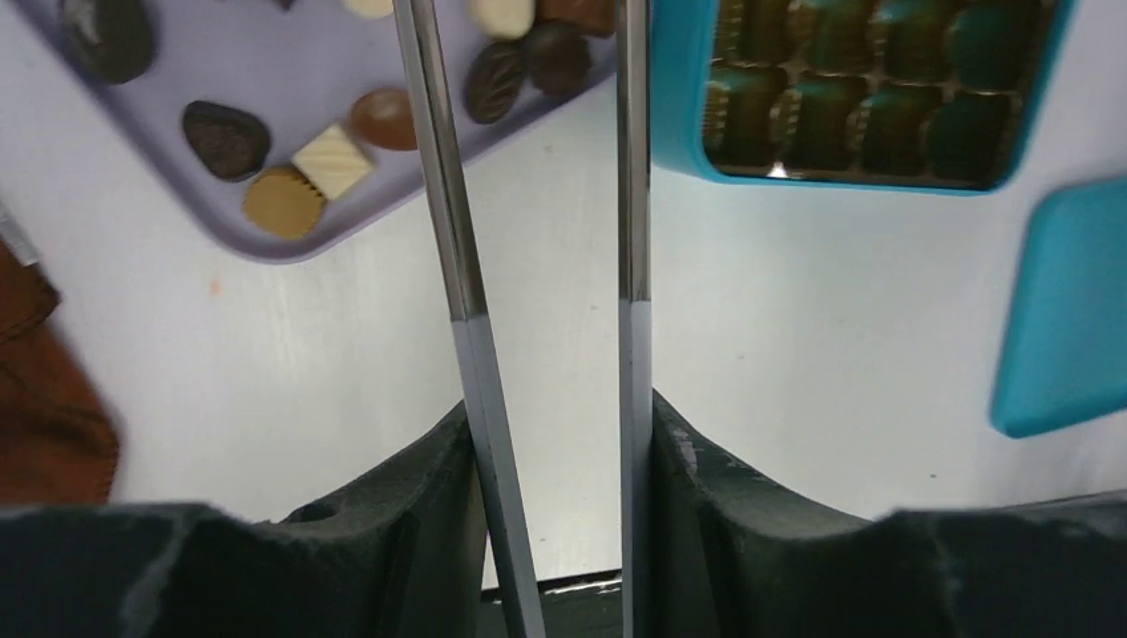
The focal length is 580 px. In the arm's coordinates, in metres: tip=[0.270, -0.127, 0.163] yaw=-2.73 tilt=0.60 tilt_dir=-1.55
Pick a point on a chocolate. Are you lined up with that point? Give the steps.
Chocolate: pixel (495, 80)
Spot straight below the gripper: (491, 263)
Error right in the picture: about 0.003 m
Error up in the picture: about 0.084 m
Picture right, in the arm's axes = (cos(yaw), sin(yaw)) = (cos(-2.73), sin(-2.73)) = (-0.916, -0.400)
Picture up, in the arm's axes = (-sin(yaw), cos(yaw)) = (0.400, -0.916)
Move = error right * picture right + error up * picture up = 0.003 * (-0.916, -0.400) + 0.084 * (0.400, -0.916) = (0.031, -0.078) m
Goal = tip + move = (0.270, -0.127) + (0.031, -0.078) = (0.301, -0.205) m
Distance to move = sqrt(0.031^2 + (-0.078)^2) = 0.084 m
Lined up (within 0.02 m)? 0.084 >= 0.02, so no
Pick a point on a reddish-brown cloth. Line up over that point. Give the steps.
Reddish-brown cloth: pixel (56, 432)
Spot straight below the gripper: (491, 263)
Error right in the picture: about -0.197 m
Error up in the picture: about -0.061 m
Picture right, in the arm's axes = (cos(yaw), sin(yaw)) = (cos(-2.73), sin(-2.73)) = (-0.916, -0.400)
Picture up, in the arm's axes = (-sin(yaw), cos(yaw)) = (0.400, -0.916)
Move = error right * picture right + error up * picture up = -0.197 * (-0.916, -0.400) + (-0.061) * (0.400, -0.916) = (0.156, 0.135) m
Goal = tip + move = (0.270, -0.127) + (0.156, 0.135) = (0.426, 0.008) m
Distance to move = sqrt(0.156^2 + 0.135^2) = 0.206 m
Already lined up (within 0.02 m)? 0.206 >= 0.02, so no
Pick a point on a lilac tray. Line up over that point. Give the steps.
Lilac tray: pixel (283, 65)
Spot straight below the gripper: (491, 263)
Error right in the picture: about -0.082 m
Error up in the picture: about 0.090 m
Picture right, in the arm's axes = (cos(yaw), sin(yaw)) = (cos(-2.73), sin(-2.73)) = (-0.916, -0.400)
Picture up, in the arm's axes = (-sin(yaw), cos(yaw)) = (0.400, -0.916)
Move = error right * picture right + error up * picture up = -0.082 * (-0.916, -0.400) + 0.090 * (0.400, -0.916) = (0.111, -0.050) m
Goal = tip + move = (0.270, -0.127) + (0.111, -0.050) = (0.381, -0.177) m
Distance to move = sqrt(0.111^2 + (-0.050)^2) = 0.122 m
Already lined up (within 0.02 m)? 0.122 >= 0.02, so no
